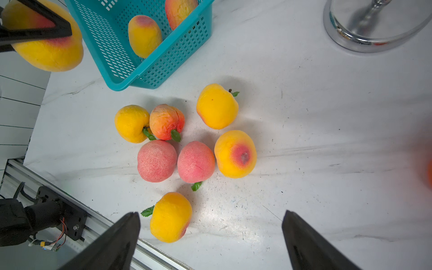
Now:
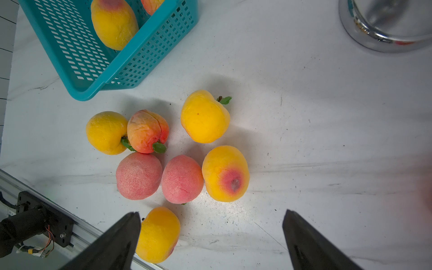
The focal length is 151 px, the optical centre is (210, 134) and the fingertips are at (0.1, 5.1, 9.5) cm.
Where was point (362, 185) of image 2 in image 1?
[360, 164]
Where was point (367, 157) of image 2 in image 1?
[361, 139]
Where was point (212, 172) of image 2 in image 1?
[223, 148]
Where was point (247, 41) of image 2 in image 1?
[251, 49]
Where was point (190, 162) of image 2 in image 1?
[203, 145]
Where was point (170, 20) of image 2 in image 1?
[191, 31]
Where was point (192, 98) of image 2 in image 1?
[207, 88]
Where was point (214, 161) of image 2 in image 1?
[226, 139]
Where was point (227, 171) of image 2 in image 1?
[238, 145]
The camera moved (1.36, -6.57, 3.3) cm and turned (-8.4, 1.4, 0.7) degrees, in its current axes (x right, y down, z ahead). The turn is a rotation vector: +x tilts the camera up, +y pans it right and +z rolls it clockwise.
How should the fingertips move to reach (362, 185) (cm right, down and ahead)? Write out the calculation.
Same point in image 1: (360, 164)
Lens distortion: small
With the camera's turn undone = (360, 164) rotated by (8.4, -1.4, -0.7) degrees = (351, 139)
Disparity in y = 139 - 185 = -46 px
Pixels from centre = 139 - 134 = 5 px
Depth = (focal length × move down - pixels from centre × move ahead) / disparity = (151 × (-6.57) - 5 × 3.3) / (-46) = (-992.07 - 16.5) / (-46) = -1008.57 / (-46) = 21.9 cm
Right of the camera ≈ 22.2 cm
Down from the camera ≈ 6.9 cm
From the fingertips = (right, down, depth) - fingertips = (22.2, 6.9, 21.9) - (0.1, 5.1, 9.5) = (22.1, 1.8, 12.4) cm
Is that point where the fingertips would close? no
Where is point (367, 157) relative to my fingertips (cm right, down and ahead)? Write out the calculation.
Same point in image 1: (361, 139)
Lens distortion: small
With the camera's turn undone = (361, 139) rotated by (8.4, -1.4, -0.7) degrees = (355, 115)
Disparity in y = 115 - 157 = -42 px
Pixels from centre = 115 - 134 = -19 px
Depth = (focal length × move down - pixels from centre × move ahead) / disparity = (151 × (-6.57) - (-19) × 3.3) / (-42) = (-992.07 - (-62.7)) / (-42) = -929.37 / (-42) = 22.1 cm
Right of the camera ≈ 23.1 cm
Down from the camera ≈ 3.1 cm
From the fingertips = (right, down, depth) - fingertips = (23.1, 3.1, 22.1) - (0.1, 5.1, 9.5) = (23.0, -2.0, 12.6) cm
Is that point where the fingertips would close? no
